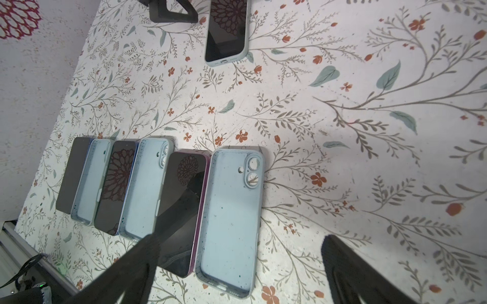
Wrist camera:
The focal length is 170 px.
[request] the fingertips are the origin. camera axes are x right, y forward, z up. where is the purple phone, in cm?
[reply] (-8.6, 13.7, -4.3)
